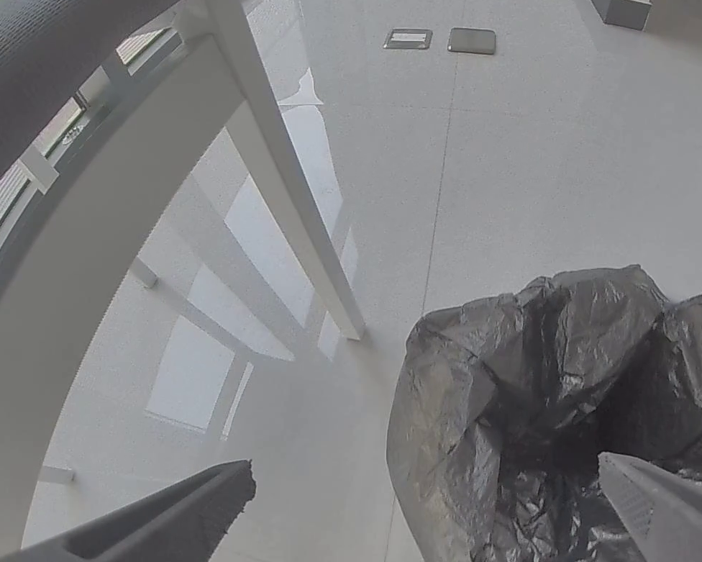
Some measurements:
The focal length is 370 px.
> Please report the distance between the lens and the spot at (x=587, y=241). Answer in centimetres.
49.4
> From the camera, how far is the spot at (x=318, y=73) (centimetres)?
84.2
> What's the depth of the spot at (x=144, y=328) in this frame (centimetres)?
56.6
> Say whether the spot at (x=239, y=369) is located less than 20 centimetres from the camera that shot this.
Nope.
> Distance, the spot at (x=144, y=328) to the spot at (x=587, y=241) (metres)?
0.704
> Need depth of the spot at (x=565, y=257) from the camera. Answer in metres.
0.488
